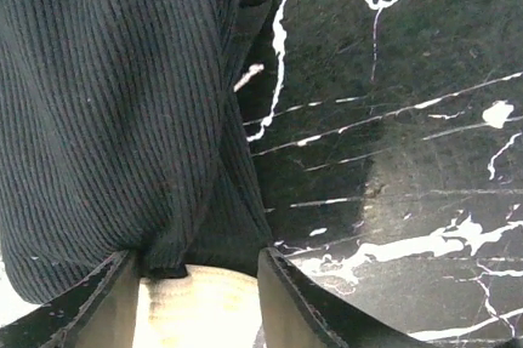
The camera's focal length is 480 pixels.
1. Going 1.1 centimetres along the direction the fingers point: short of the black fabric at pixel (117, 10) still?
Yep.
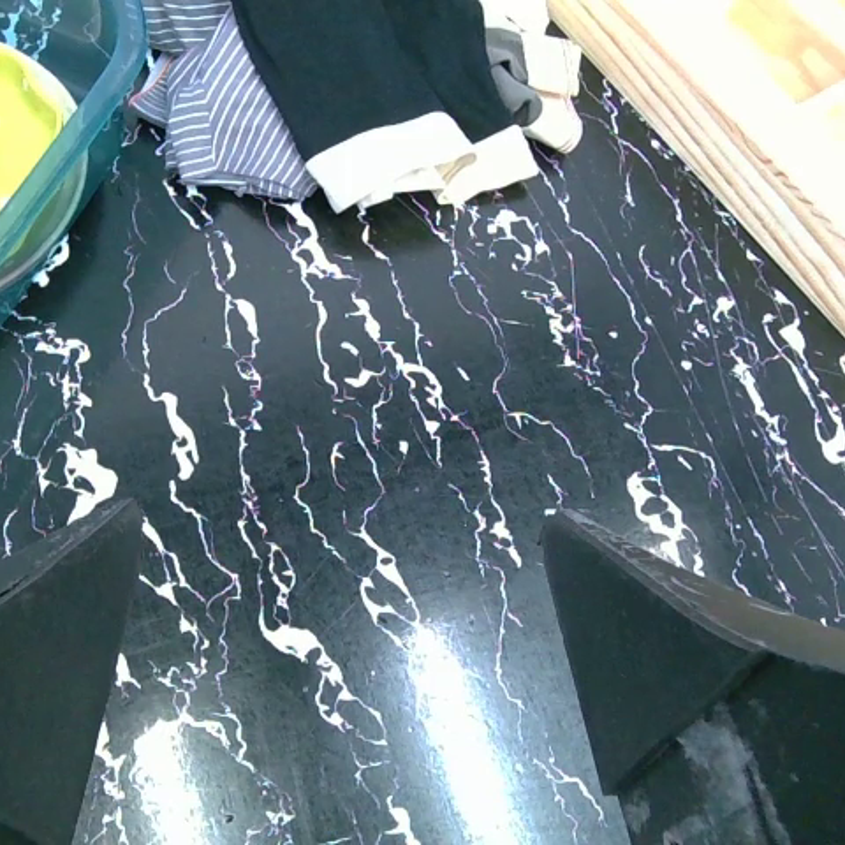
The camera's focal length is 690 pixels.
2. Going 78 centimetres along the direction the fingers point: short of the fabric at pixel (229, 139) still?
Nope.
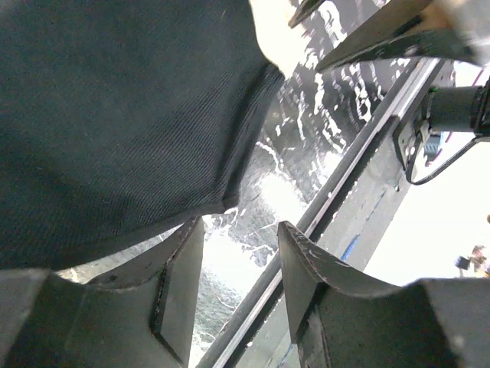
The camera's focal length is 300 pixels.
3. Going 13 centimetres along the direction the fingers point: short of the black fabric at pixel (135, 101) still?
Nope.
